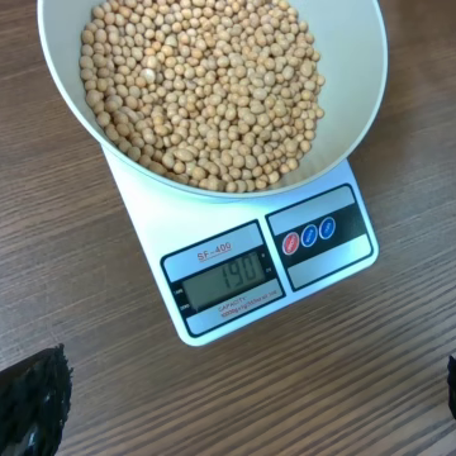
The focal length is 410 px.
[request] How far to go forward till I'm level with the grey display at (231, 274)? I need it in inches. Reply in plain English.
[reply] Along the tool axis, the grey display at (231, 274) sits beyond the tool tip by 6.1 in.
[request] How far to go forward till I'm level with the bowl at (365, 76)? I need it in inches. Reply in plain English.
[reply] Along the tool axis, the bowl at (365, 76) sits beyond the tool tip by 6.6 in.
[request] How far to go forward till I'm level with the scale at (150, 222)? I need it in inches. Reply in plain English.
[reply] Along the tool axis, the scale at (150, 222) sits beyond the tool tip by 6.3 in.
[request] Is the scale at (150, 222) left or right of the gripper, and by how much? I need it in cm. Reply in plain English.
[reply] The sideways correction needed to align the end effector with the scale at (150, 222) is 7.4 cm to the left.
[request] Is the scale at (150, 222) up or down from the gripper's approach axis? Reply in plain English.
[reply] In the gripper's frame, the vertical direction toward the scale at (150, 222) is down.
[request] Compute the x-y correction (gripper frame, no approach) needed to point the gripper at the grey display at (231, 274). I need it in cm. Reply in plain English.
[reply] To center the grey display at (231, 274) on the tool axis, the gripper moves 2.5 cm to the left and 7.1 cm down.
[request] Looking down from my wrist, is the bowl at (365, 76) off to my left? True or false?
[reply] False
